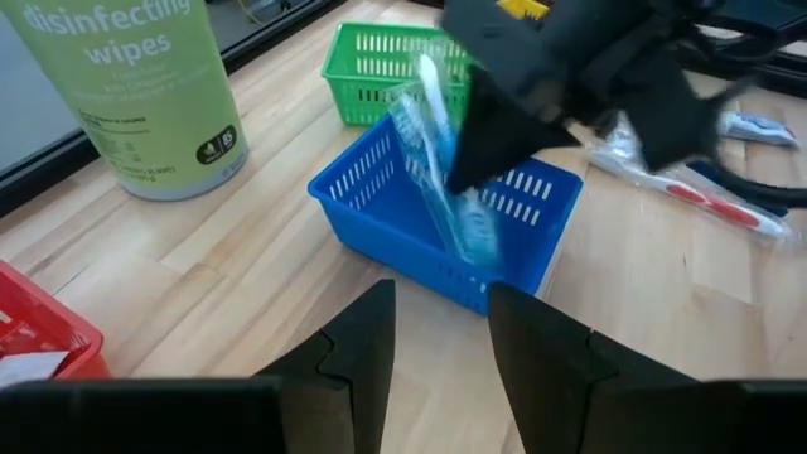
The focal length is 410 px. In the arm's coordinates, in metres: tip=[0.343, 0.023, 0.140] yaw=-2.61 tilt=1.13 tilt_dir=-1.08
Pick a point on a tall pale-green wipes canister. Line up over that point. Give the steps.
Tall pale-green wipes canister: pixel (133, 102)
Going straight down, the gripper lands: below the picture
Error right in the picture ≈ -0.180 m
Error up in the picture ≈ 0.173 m
Picture right, in the arm's axes = (cos(yaw), sin(yaw)) = (cos(-2.61), sin(-2.61)) = (-0.862, -0.507)
Picture up, in the arm's axes = (-sin(yaw), cos(yaw)) = (0.507, -0.862)
Move = error right × picture right + error up × picture up = -0.180 × (-0.862, -0.507) + 0.173 × (0.507, -0.862) = (0.243, -0.058) m
New position = tip + move = (0.343, 0.023) + (0.243, -0.058) = (0.586, -0.035) m
Length of the move = √(0.243² + (-0.058)²) = 0.250 m
Lined up to begin with (within 0.02 m)? 0.250 ≥ 0.02, so no
